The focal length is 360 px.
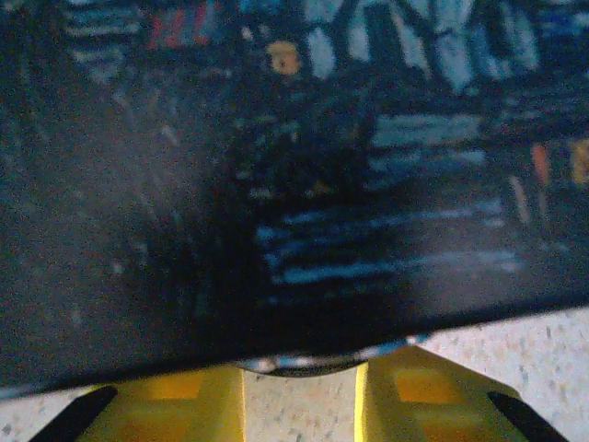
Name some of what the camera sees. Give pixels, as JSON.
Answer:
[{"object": "padlock", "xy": [294, 367]}]

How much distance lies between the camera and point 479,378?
6.6 cm

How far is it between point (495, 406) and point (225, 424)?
4.7 cm

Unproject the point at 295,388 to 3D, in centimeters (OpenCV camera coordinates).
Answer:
(0.0, 5.3, 11.3)

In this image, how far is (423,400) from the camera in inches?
2.82

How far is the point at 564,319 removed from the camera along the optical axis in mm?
123

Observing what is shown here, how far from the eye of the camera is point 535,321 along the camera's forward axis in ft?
0.40

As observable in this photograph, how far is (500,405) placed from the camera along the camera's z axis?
2.27 inches

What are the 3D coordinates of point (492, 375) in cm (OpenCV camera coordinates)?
(6.6, 5.2, 11.8)

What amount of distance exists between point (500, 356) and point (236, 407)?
0.09 metres

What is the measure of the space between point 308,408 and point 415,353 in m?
0.05

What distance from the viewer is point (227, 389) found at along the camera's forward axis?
0.07m

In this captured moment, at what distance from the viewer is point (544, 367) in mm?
120

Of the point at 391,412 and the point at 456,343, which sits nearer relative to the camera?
the point at 391,412

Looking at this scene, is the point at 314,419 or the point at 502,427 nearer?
the point at 502,427

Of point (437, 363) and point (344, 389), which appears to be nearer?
point (437, 363)

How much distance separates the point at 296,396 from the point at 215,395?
0.191ft

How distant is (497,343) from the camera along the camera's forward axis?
0.12 meters
